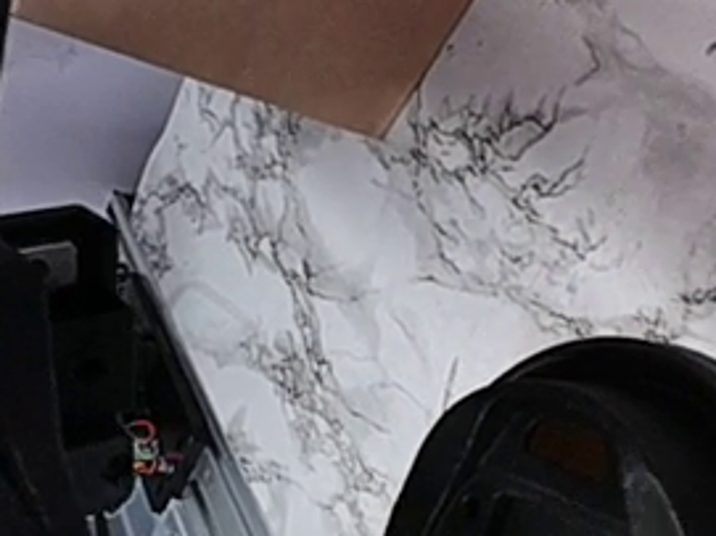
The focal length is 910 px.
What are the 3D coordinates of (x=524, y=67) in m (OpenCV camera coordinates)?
(0.067, -0.078, 0.351)

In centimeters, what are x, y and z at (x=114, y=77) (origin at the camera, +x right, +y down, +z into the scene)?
(-19.5, -15.3, 70.5)

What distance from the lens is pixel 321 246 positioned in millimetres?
451

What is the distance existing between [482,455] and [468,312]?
20.2cm

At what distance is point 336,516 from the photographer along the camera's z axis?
0.39 meters

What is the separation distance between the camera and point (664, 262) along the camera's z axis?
0.28 meters

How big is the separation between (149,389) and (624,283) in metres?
0.36

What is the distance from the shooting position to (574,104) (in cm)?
32.4

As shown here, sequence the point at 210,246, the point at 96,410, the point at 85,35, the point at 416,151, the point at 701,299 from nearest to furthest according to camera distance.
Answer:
1. the point at 96,410
2. the point at 701,299
3. the point at 85,35
4. the point at 416,151
5. the point at 210,246

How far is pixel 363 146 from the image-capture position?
0.44 m

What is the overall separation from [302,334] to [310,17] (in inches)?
6.22

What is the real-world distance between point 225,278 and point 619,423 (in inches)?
16.86

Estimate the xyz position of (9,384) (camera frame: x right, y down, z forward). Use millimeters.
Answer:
(-56, 19, 139)

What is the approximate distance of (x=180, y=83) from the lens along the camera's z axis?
26.59 inches

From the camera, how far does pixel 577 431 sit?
13.3cm

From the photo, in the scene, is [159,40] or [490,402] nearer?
[490,402]

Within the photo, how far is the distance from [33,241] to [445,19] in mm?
251

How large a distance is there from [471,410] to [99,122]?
2.060 ft

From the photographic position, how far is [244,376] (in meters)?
0.49

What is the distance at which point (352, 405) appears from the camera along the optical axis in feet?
1.30

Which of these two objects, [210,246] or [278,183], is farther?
[210,246]

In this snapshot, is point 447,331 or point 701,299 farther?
point 447,331

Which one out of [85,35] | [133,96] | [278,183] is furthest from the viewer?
[133,96]
